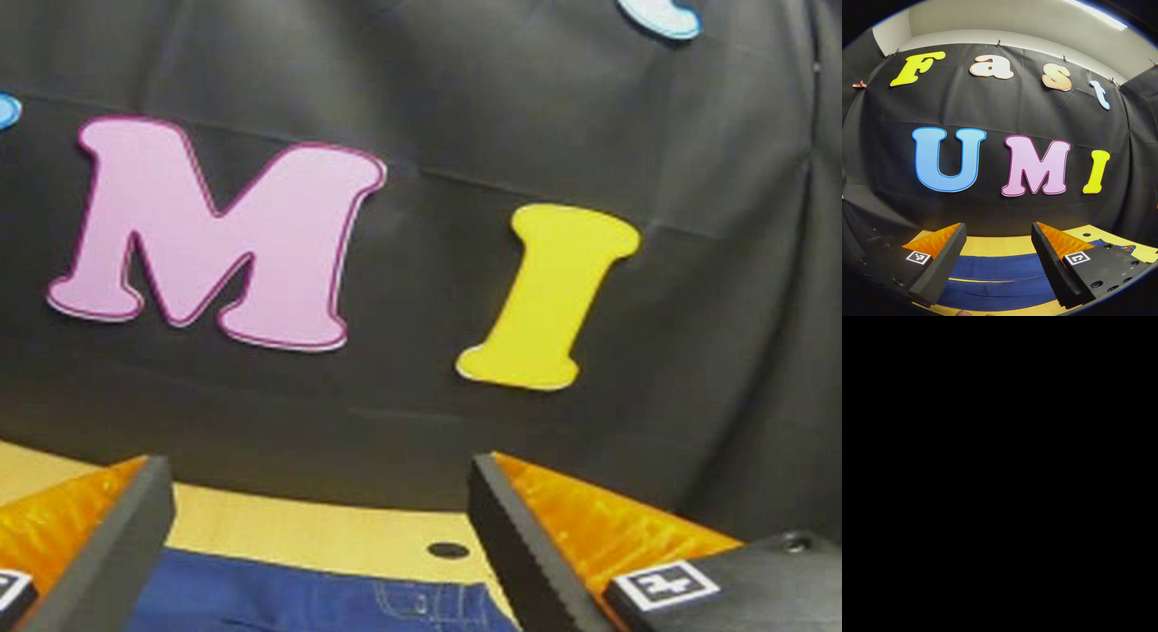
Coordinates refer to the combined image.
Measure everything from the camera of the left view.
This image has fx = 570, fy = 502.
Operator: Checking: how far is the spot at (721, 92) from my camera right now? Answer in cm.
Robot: 66.3cm.
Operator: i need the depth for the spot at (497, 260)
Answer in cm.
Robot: 68.3cm.
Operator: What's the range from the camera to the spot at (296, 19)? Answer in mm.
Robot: 547mm.
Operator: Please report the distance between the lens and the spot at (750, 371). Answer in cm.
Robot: 82.4cm.
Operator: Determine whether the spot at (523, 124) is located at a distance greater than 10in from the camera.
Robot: Yes.
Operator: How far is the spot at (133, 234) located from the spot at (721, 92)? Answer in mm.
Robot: 830mm.
